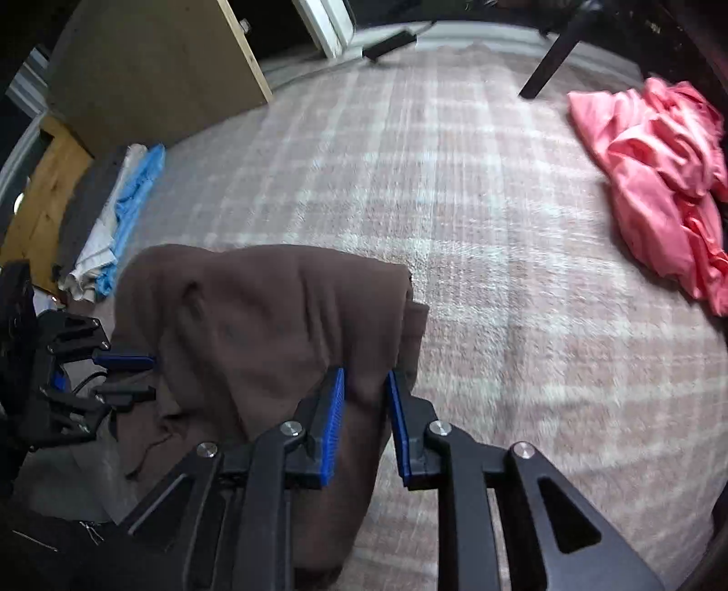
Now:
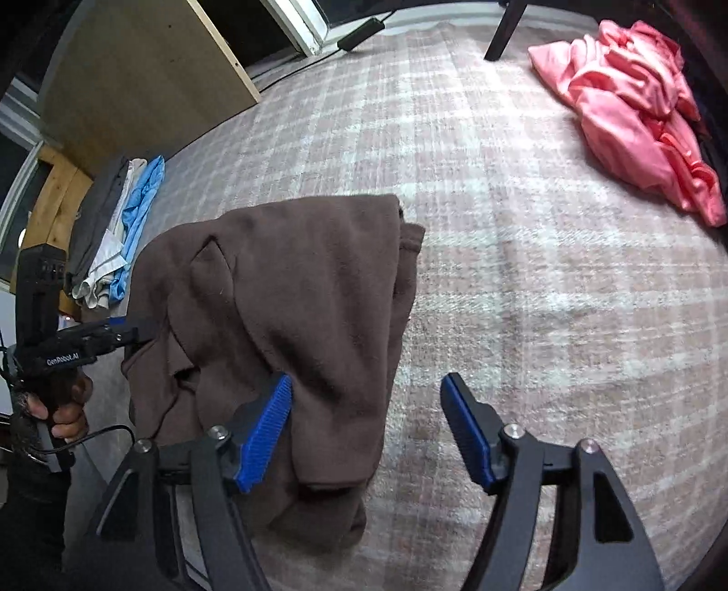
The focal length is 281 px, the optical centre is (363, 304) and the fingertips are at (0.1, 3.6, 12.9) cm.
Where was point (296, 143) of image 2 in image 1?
[304, 162]
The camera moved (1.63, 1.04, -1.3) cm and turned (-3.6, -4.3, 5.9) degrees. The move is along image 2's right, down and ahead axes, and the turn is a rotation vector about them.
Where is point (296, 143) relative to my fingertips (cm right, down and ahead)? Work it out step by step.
In image 1: (304, 162)
Lens distortion: too large to triangulate
Depth ≈ 25.5 cm
Right of the camera ≈ -7.1 cm
Down from the camera ≈ -17.0 cm
Offset = (right, down, depth) - fingertips = (-7.1, -17.0, 25.5) - (0.1, 3.6, 12.9) = (-7.2, -20.6, 12.6) cm
Between the fingers? no
